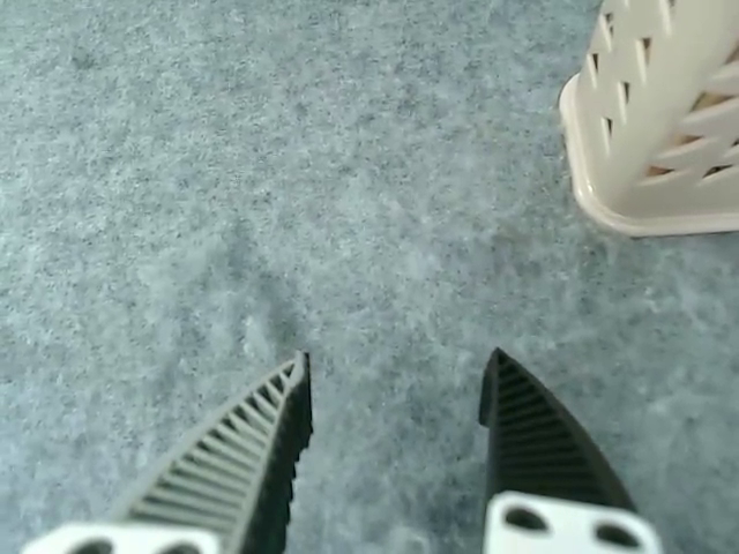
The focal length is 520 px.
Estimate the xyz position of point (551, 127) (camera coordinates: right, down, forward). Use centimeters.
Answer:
(6.9, -5.7, 19.7)

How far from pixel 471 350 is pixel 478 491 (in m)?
0.042

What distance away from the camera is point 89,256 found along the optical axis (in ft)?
0.674

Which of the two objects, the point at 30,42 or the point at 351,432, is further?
the point at 30,42

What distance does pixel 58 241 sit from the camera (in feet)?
0.690

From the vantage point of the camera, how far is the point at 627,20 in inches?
5.43

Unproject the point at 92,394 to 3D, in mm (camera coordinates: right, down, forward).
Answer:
(-97, 41, 184)

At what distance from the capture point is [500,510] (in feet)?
0.254

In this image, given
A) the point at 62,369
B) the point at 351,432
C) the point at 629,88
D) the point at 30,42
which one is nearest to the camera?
the point at 629,88

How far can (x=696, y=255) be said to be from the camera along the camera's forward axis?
0.172 m

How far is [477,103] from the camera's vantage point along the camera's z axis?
0.676 feet

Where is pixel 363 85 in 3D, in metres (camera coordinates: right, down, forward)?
(-0.002, -0.080, 0.217)

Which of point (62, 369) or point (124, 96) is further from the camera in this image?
point (124, 96)

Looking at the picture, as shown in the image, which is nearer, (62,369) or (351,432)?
(351,432)

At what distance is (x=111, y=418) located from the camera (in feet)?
0.591

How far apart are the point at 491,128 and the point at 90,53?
7.57 inches

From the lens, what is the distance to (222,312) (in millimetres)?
188

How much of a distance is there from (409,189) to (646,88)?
85 mm

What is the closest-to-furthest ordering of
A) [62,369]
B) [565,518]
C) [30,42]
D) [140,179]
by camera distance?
[565,518] → [62,369] → [140,179] → [30,42]

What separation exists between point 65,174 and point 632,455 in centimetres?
23.8

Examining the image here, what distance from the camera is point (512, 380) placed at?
11.9cm

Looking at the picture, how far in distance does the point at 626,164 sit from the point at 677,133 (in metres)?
0.019

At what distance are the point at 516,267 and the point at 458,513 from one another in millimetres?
81
